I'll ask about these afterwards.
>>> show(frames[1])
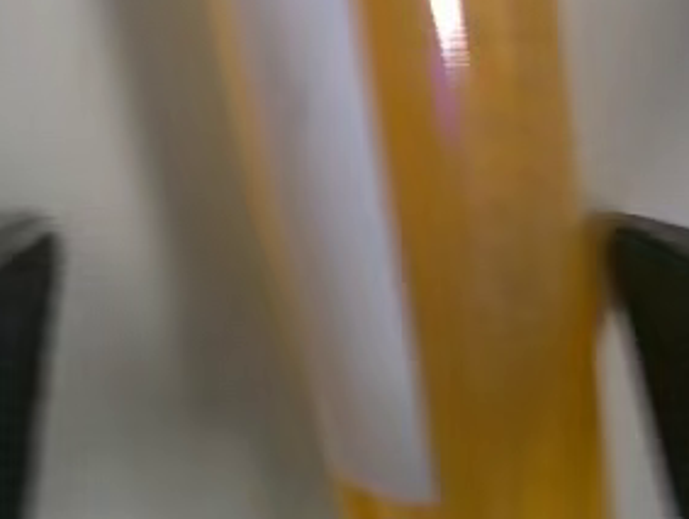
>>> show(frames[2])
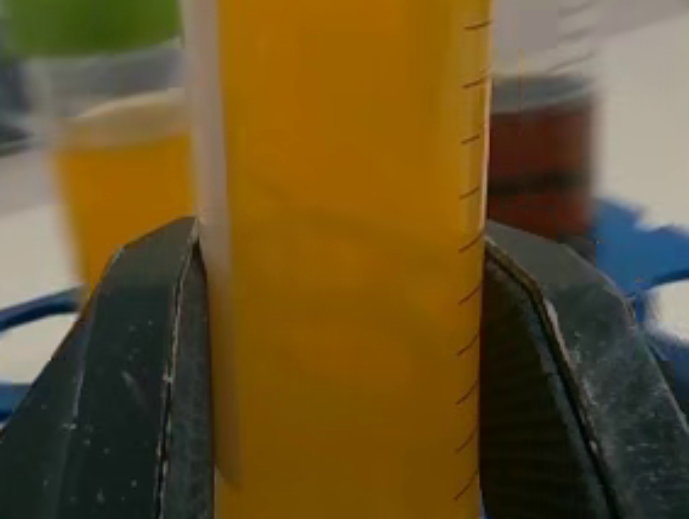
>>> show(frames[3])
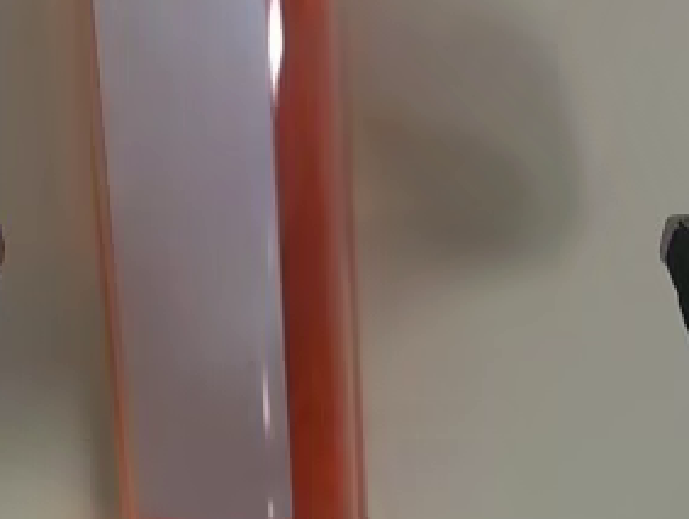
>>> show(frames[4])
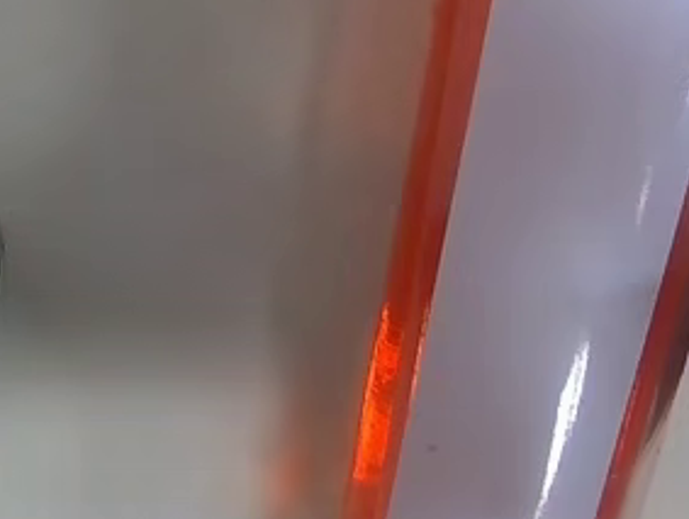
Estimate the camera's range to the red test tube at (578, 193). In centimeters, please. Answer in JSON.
{"estimate_cm": 8}
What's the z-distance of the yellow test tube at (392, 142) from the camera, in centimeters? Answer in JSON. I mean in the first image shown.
{"estimate_cm": 8}
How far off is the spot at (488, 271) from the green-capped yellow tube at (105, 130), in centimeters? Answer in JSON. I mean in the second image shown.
{"estimate_cm": 8}
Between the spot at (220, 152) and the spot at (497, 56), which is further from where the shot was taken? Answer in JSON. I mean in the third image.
{"estimate": "spot at (497, 56)"}
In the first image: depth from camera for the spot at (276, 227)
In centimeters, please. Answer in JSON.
{"estimate_cm": 9}
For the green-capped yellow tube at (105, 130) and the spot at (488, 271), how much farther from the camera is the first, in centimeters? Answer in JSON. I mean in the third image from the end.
{"estimate_cm": 6}
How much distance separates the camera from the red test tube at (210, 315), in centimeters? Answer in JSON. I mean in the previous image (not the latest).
{"estimate_cm": 10}
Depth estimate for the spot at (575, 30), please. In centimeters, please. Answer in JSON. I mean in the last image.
{"estimate_cm": 8}
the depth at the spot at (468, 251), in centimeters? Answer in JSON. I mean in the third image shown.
{"estimate_cm": 13}
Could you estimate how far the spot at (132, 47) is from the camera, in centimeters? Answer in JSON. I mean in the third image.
{"estimate_cm": 10}
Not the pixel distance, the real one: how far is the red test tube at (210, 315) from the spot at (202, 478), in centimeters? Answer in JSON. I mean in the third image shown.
{"estimate_cm": 2}
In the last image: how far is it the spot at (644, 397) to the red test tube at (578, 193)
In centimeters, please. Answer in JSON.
{"estimate_cm": 2}
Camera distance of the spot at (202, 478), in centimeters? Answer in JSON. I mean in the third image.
{"estimate_cm": 11}
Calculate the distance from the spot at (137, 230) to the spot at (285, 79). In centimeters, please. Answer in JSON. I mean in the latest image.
{"estimate_cm": 2}
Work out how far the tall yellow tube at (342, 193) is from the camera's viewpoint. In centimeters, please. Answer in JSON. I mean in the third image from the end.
{"estimate_cm": 8}
